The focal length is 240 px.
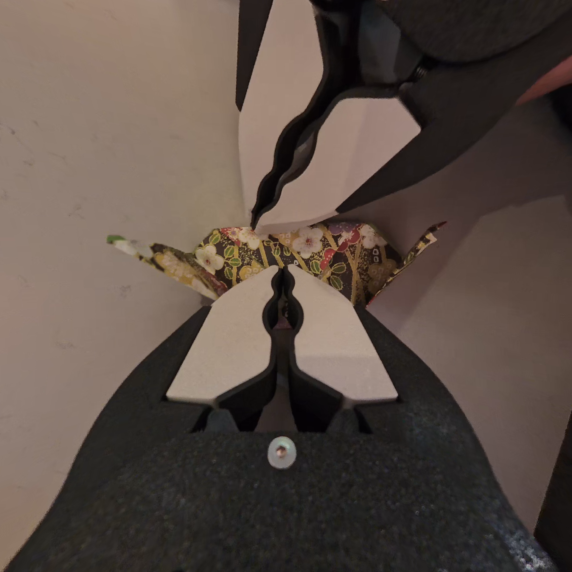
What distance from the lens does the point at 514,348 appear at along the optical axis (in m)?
0.147

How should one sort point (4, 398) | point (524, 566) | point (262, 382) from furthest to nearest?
point (4, 398) → point (262, 382) → point (524, 566)

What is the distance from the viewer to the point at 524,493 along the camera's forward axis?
14.1cm

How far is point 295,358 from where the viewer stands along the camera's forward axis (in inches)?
2.90

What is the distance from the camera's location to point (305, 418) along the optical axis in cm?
14.1

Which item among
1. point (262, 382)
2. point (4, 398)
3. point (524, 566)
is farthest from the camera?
point (4, 398)

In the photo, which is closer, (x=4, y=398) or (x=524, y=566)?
(x=524, y=566)

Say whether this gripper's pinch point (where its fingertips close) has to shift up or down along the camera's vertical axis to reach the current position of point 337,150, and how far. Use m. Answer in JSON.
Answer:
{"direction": "up", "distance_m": 0.041}

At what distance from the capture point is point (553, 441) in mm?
144

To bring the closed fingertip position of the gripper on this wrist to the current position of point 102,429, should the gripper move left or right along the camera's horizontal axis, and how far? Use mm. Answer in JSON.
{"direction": "left", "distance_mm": 42}

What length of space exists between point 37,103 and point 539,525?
394 mm

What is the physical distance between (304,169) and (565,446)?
0.731ft

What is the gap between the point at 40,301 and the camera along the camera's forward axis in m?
0.142

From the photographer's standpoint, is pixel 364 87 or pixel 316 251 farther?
pixel 316 251

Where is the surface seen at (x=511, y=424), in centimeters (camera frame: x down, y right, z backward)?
(8.3, 13.6, -14.4)

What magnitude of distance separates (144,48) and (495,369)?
11.78 inches

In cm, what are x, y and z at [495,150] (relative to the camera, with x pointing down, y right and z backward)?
(-8.8, 13.6, -15.6)

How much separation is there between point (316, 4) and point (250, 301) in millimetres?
100

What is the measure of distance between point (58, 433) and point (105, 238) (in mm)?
115

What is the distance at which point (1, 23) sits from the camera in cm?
15.2

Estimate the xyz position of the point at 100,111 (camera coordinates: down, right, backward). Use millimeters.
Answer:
(-110, -117, -151)

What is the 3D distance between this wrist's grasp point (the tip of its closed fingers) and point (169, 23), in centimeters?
17.8

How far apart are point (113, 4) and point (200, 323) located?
0.223 m

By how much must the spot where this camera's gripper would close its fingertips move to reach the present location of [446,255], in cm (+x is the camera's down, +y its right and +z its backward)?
(-0.9, 10.2, -0.8)

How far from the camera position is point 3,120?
0.148 meters

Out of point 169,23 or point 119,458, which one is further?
point 169,23

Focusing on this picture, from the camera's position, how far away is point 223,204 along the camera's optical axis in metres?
0.149
